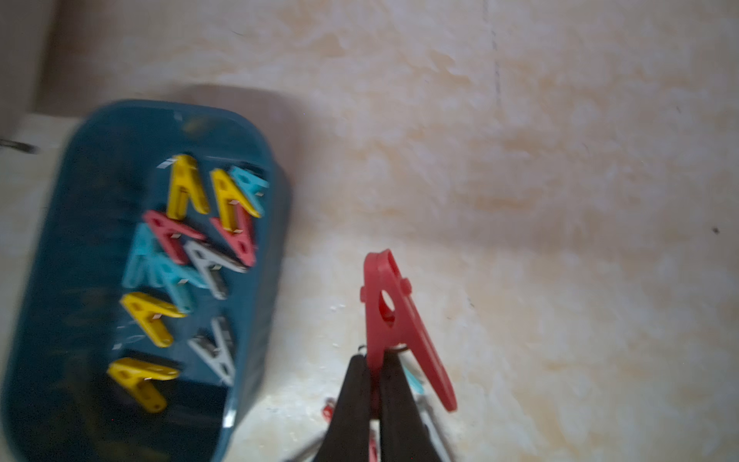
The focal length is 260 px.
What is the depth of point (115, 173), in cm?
22.5
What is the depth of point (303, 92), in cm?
25.9
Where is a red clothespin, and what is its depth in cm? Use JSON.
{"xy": [168, 228], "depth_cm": 23.7}
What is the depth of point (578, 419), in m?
0.21
